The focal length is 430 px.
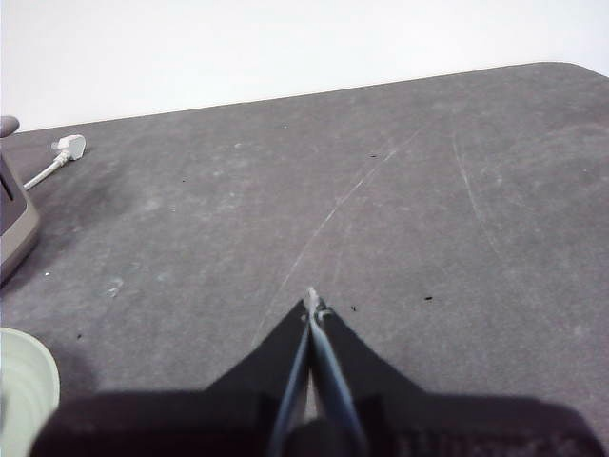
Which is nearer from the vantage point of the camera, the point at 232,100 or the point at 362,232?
the point at 362,232

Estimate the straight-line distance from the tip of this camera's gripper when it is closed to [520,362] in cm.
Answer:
17.6

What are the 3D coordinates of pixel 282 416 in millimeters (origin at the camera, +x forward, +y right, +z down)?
(79, -5, 35)

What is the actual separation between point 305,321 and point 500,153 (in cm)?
43.0

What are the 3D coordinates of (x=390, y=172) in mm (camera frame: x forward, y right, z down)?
(467, 85, -59)

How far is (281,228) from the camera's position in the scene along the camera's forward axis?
39.9 centimetres

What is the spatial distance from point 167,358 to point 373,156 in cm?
32.5

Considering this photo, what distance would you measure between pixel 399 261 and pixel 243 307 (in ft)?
0.41

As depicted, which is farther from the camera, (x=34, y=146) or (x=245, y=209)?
(x=34, y=146)

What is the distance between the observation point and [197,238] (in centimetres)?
39.9

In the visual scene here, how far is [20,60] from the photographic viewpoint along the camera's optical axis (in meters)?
0.71

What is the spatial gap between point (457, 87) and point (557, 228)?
1.319ft

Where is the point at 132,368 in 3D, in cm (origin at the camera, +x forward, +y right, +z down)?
(27.9, -11.6, 9.2)

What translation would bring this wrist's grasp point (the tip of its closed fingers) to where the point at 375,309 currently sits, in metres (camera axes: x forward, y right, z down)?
(0.164, 0.044, 0.032)

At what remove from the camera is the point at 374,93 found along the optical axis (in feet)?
2.33

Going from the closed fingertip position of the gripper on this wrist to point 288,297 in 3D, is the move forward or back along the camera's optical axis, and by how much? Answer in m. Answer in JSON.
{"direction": "forward", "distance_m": 0.185}

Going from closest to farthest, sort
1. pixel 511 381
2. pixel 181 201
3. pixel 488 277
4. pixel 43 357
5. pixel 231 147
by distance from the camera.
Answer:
pixel 511 381, pixel 43 357, pixel 488 277, pixel 181 201, pixel 231 147

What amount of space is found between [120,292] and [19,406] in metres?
0.10

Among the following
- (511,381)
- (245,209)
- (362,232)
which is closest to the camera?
(511,381)

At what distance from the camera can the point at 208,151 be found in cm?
57.7

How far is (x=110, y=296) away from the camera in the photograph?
0.34 m

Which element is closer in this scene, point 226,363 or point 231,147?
point 226,363

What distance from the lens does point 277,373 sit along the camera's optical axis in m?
0.09

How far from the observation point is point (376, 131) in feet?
1.86

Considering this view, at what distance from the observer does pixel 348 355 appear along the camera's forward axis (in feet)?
0.30

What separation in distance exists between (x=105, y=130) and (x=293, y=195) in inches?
16.99

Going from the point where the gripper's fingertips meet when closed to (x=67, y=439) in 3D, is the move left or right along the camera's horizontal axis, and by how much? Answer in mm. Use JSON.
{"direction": "left", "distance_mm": 30}
